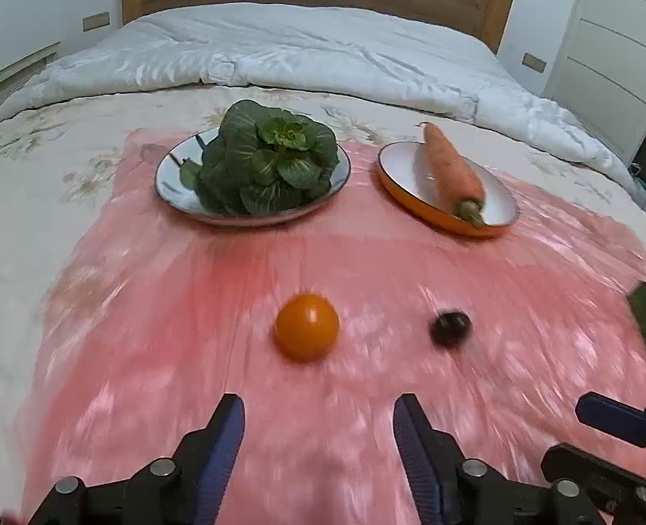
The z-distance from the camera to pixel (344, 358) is 20.2 centimetres.
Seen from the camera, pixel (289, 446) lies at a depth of 15.9 centimetres.
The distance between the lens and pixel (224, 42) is 78.0 centimetres.
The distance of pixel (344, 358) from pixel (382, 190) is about 20.7 centimetres.
